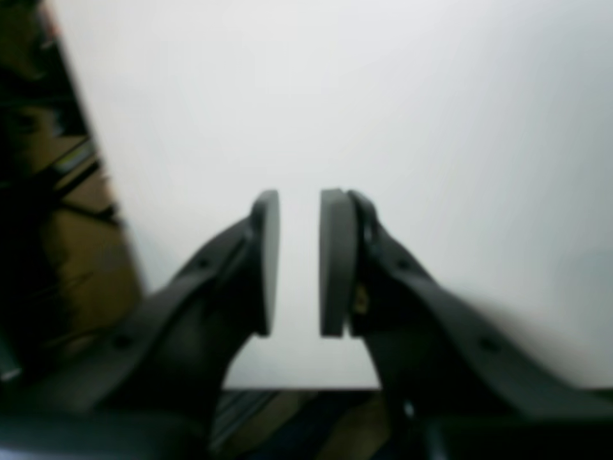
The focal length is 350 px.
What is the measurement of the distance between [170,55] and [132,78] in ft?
0.232

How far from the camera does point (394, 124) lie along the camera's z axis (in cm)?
18.0

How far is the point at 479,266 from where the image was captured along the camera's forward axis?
0.556ft

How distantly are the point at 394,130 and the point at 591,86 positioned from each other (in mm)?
80

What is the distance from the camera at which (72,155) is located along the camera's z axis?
21.70 inches

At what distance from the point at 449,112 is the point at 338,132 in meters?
0.060

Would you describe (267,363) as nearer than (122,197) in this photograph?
Yes

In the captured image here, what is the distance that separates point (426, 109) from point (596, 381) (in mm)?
144

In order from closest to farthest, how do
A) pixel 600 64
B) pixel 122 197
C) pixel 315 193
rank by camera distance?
pixel 600 64
pixel 315 193
pixel 122 197

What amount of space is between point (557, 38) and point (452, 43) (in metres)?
0.039

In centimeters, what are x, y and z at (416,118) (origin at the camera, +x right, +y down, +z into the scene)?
(5.4, -5.5, 17.3)

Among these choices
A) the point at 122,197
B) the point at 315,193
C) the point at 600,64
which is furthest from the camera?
the point at 122,197

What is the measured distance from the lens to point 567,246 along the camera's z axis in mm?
147

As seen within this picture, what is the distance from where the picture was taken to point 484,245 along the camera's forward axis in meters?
0.167

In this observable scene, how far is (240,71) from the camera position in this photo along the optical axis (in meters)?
0.236

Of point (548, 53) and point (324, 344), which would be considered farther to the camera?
point (324, 344)

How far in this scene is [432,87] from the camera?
0.543 feet

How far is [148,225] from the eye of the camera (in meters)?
0.366

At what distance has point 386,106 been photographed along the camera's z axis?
0.591ft

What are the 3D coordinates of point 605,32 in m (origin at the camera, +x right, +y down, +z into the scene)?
(0.111, -0.073, 0.128)

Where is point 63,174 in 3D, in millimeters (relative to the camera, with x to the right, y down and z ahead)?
(-387, -88, 548)

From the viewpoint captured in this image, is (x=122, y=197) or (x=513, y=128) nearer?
(x=513, y=128)

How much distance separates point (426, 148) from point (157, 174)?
25.8 cm
